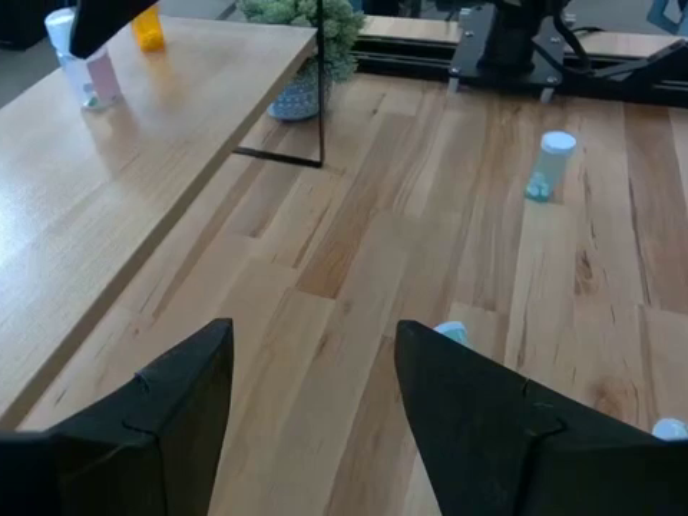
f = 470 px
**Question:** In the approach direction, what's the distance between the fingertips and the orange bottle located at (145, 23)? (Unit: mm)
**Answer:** Approximately 344 mm.

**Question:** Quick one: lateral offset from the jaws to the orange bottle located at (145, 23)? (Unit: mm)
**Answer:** 128 mm to the left.

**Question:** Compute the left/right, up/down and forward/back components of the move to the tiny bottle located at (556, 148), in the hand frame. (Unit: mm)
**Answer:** 227 mm to the right, then 12 mm up, then 312 mm forward.

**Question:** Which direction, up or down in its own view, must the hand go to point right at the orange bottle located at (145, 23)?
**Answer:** Up.

